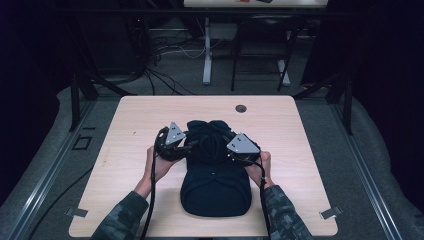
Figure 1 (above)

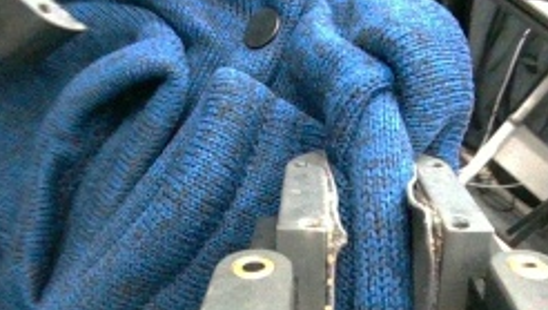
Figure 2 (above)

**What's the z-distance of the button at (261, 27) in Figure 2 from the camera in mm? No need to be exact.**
143

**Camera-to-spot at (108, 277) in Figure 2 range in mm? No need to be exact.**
101

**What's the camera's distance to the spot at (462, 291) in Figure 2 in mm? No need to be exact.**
72

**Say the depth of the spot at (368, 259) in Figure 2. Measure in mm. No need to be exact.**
83

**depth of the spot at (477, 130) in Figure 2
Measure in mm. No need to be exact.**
2074

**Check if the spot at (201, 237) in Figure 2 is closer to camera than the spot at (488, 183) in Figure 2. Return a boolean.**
True

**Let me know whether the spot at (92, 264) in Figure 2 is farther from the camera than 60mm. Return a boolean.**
True

